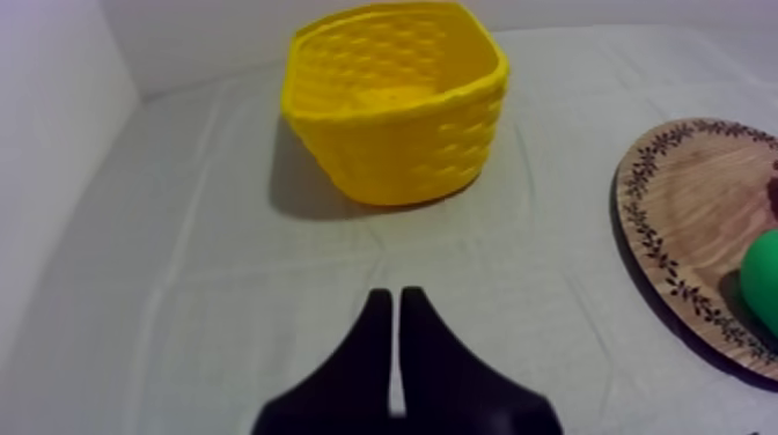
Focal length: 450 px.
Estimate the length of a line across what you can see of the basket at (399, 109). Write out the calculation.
Real size ≈ 18.1 cm
Edges: (281, 104), (501, 104)
Size in the image = 501 - 281 = 220 px
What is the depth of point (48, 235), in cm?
46.1
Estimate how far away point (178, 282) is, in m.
0.39
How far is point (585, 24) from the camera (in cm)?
65.0
